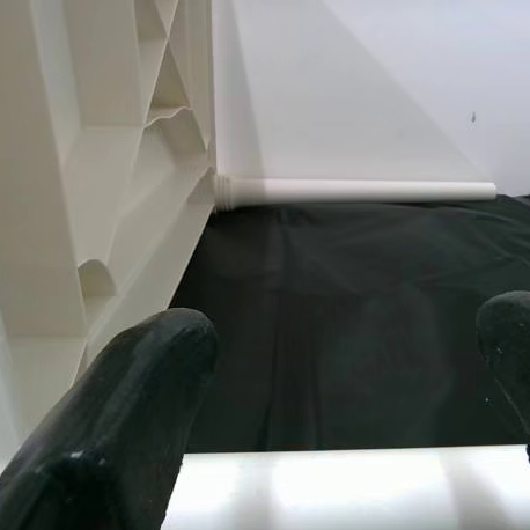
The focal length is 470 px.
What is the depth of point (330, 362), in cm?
27.4
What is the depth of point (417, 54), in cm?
64.2
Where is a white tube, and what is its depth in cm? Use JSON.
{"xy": [235, 191], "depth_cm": 64.3}
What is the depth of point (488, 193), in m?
0.689
